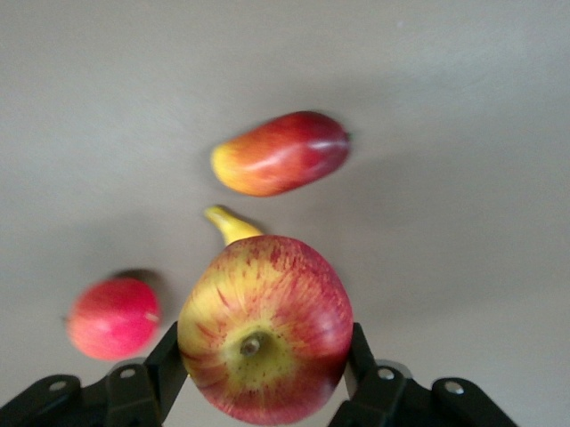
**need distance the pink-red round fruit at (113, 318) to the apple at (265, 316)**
24.4 centimetres

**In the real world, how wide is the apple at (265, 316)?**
6.4 centimetres

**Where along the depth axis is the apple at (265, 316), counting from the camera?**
12.1 centimetres

